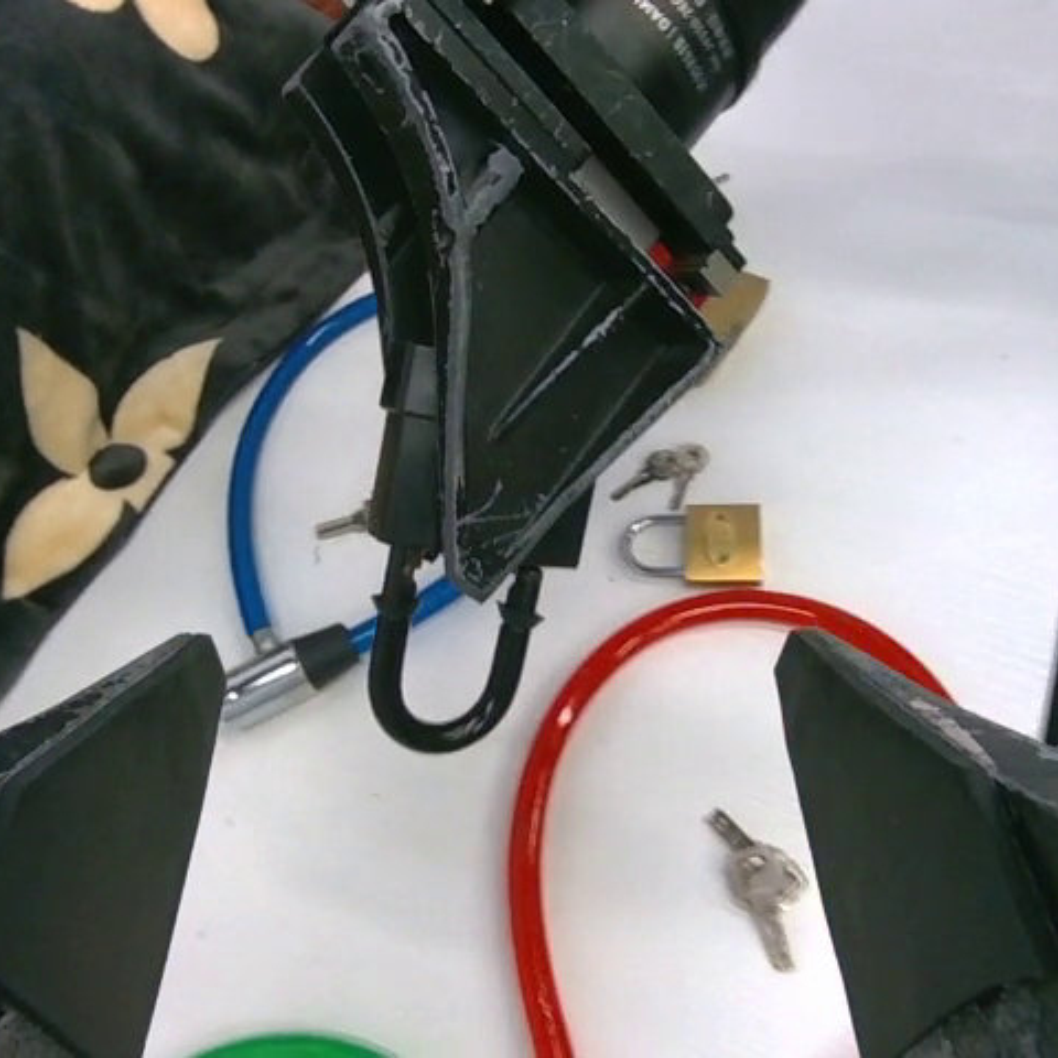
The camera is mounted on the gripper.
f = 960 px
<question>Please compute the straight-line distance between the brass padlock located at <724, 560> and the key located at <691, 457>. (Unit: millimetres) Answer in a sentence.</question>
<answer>It's about 59mm.</answer>
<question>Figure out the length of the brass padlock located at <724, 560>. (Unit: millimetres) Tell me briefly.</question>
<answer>Roughly 59mm.</answer>
